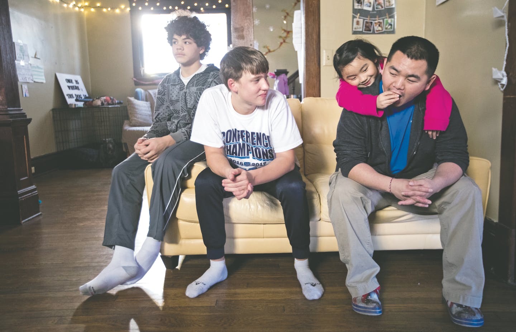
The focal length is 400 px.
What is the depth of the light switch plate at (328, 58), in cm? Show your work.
Edge pixels: (328, 49), (328, 66)
Physical size ≈ 12.0 cm
Size in pixels = 66 - 49 = 17 px
Distance from the camera = focal length × physical size / size in pixels = 400 × 12.0 / 17 = 282.4 cm
